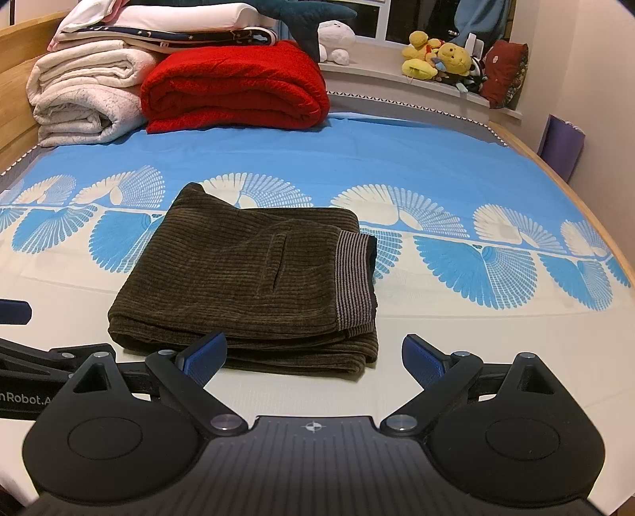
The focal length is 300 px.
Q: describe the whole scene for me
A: it's a bedroom with a bed covered in a blue and white sheet with a fan-like pattern, and a folded dark brown garment sits in the middle. folded bedding is piled at the back left, and some soft toys sit on the window ledge behind the bed. black gripper parts with blue pads fill the bottom of the view.
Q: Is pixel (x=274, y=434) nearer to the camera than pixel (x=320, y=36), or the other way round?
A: pixel (x=274, y=434)
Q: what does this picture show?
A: a folded brown garment lies on a bed with a blue and white sheet, seen past a robot's gripper fingers.
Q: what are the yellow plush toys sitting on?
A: the window ledge
